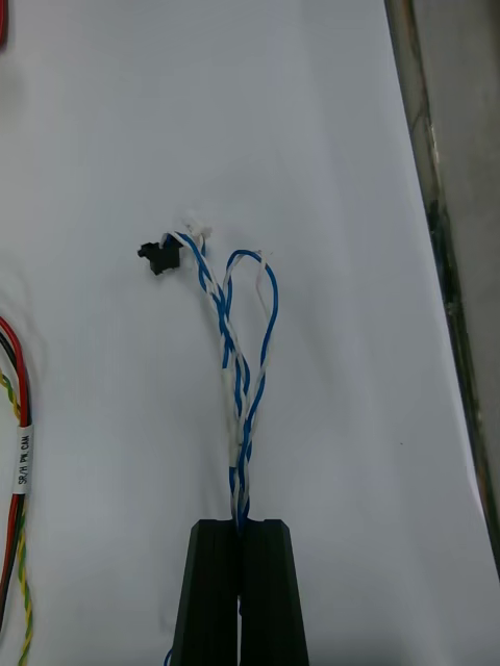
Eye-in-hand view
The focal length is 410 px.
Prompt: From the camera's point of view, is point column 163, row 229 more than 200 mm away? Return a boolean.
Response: False

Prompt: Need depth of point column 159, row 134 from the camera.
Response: 125 mm.

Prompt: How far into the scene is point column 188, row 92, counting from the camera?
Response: 123 mm.

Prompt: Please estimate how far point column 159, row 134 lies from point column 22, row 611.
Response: 171 mm.

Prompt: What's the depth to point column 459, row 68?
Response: 102 mm.

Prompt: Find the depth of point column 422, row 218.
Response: 122 mm.

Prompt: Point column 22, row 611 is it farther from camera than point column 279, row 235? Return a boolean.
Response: True

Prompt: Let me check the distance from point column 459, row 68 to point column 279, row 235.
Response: 62 mm.

